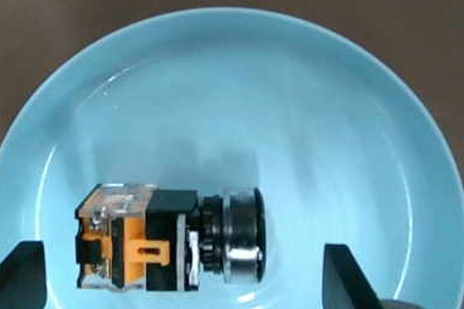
[request] In the wrist view, how should the gripper be shifted to sit in line with the small black-and-orange switch located at 167,239?
[reply] left: 5 millimetres, up: 12 millimetres
[request] depth of the small black-and-orange switch located at 167,239
[reply] ~161 millimetres
